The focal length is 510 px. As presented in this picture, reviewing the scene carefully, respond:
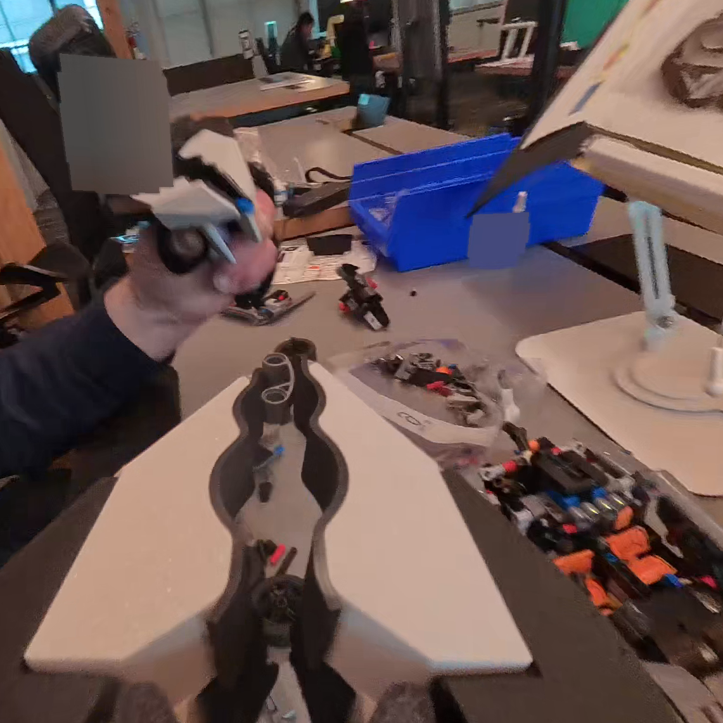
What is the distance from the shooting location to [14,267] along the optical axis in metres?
0.592

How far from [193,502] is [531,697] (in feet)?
0.181

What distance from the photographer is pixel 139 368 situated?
425 millimetres

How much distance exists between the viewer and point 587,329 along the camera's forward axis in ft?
1.839

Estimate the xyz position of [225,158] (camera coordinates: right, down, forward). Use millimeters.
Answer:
(-76, -106, 275)

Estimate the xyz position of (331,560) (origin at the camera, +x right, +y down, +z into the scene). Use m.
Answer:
(-0.005, 0.030, 0.074)

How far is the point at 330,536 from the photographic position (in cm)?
7.9

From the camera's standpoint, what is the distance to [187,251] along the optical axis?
30.9 centimetres

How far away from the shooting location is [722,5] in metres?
0.414

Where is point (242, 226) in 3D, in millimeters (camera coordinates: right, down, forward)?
(-76, -80, 311)

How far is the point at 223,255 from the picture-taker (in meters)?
0.309

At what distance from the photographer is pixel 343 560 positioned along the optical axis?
0.074 m

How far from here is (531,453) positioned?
0.340 metres
